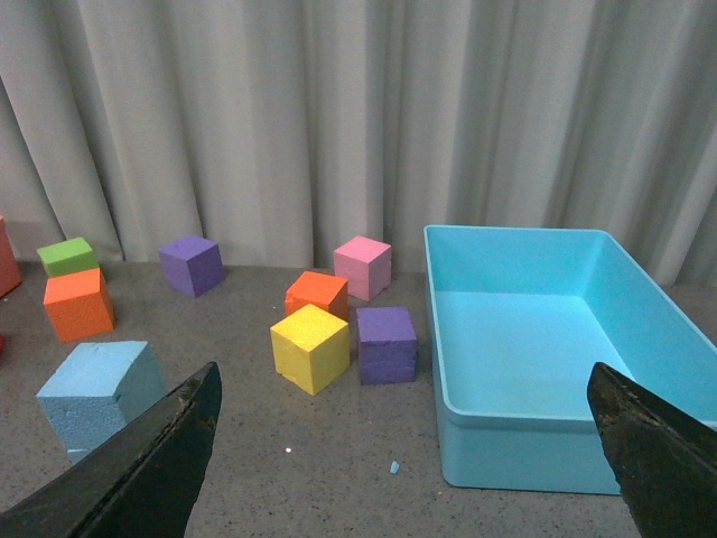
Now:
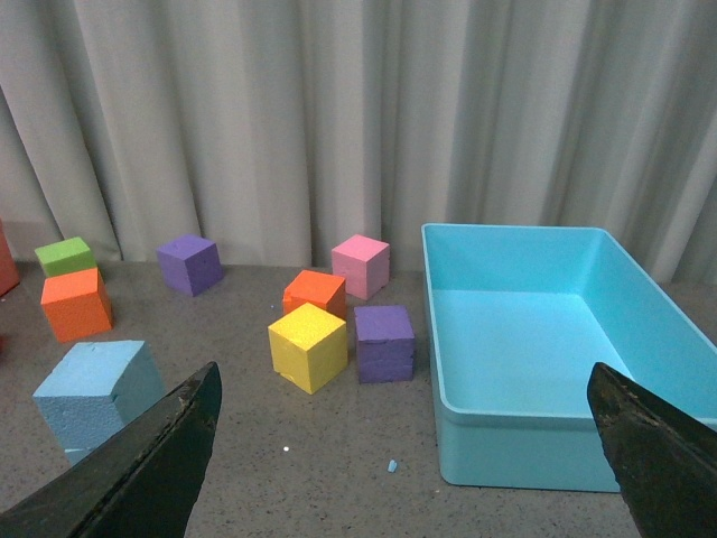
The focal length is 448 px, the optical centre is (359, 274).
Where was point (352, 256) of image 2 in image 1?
[354, 257]
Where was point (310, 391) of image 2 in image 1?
[312, 392]
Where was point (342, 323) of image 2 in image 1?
[344, 324]
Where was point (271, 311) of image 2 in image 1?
[273, 312]
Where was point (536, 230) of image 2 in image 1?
[538, 232]
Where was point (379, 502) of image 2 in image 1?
[381, 504]
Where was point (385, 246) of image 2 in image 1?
[387, 247]
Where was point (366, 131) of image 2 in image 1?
[369, 132]
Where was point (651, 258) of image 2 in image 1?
[654, 261]
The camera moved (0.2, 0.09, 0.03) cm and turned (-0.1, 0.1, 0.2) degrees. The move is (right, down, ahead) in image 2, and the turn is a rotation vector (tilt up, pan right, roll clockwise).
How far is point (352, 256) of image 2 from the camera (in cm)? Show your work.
Match in image 1: (354, 257)
Lens distortion: small
Corrected for the turn = (354, 257) rotated by (0.1, -0.1, -0.2) degrees = (353, 256)
Parallax in x = 353 - 352 = 1 px, too small to triangulate
Depth by eye ≈ 61.3 cm
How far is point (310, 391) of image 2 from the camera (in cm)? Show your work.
Match in image 1: (312, 392)
Lens distortion: small
Corrected for the turn = (312, 392) rotated by (0.1, -0.1, -0.2) degrees = (312, 391)
Parallax in x = 312 - 310 = 2 px, too small to triangulate
Depth by eye ≈ 46.5 cm
